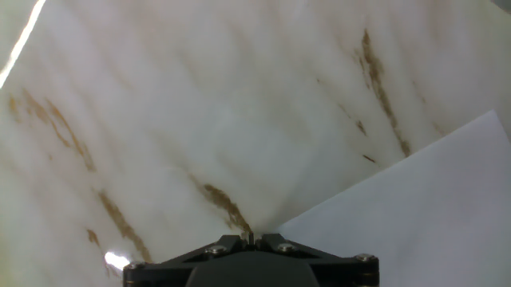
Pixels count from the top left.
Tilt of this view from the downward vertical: 8°
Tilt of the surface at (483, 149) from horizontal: 1°
